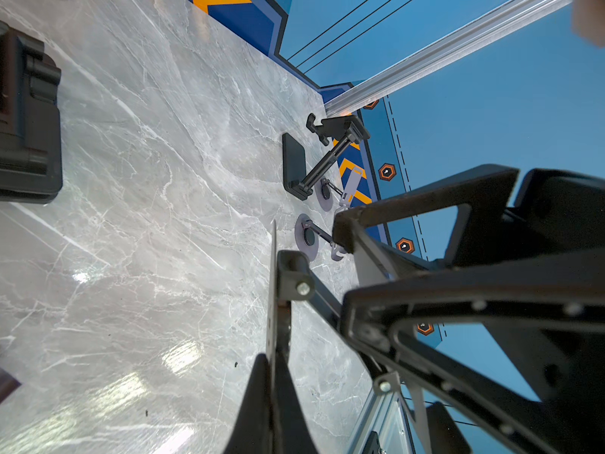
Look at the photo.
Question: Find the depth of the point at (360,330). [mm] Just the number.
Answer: 87

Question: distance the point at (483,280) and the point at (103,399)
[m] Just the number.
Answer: 0.249

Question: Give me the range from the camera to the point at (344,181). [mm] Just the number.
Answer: 736

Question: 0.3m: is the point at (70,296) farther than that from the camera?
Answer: No

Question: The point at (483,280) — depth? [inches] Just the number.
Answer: 2.9

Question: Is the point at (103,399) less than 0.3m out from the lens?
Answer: Yes

